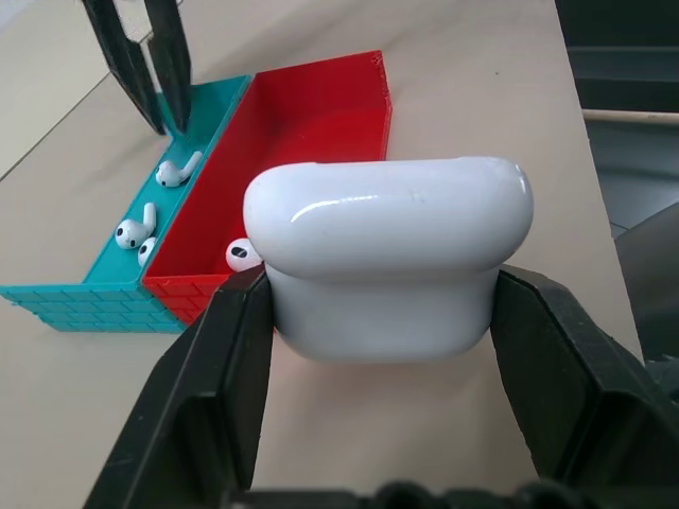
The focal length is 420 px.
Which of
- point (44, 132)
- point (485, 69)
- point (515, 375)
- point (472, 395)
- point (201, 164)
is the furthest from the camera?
point (44, 132)

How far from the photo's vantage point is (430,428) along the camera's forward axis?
0.352 ft

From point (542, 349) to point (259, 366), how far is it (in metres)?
0.052

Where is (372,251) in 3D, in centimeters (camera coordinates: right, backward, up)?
(0.6, -7.5, 0.1)

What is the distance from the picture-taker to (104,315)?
161 mm

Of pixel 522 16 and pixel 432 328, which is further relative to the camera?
pixel 522 16

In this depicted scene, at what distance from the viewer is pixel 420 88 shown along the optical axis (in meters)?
0.232

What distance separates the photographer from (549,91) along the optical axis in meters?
0.204

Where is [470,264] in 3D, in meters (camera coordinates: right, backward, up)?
(0.024, -0.076, -0.001)

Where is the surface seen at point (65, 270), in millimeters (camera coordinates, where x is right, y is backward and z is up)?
(-135, -203, -7)

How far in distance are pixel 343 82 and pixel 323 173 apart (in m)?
0.168

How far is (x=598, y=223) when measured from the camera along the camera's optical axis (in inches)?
5.78

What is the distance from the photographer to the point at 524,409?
79 mm

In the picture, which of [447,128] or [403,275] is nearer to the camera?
[403,275]

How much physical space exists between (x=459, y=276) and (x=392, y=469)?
0.184ft

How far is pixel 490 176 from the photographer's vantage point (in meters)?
0.074

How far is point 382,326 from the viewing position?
0.291 ft

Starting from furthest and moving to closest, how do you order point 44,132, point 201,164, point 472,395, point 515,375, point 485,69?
point 44,132 > point 485,69 > point 201,164 > point 472,395 > point 515,375

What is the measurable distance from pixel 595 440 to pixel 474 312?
32mm

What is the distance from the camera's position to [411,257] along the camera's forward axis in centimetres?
7.5

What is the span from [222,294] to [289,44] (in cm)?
29.5

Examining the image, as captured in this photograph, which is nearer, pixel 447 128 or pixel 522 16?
pixel 447 128

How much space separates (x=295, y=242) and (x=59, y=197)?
0.808 ft
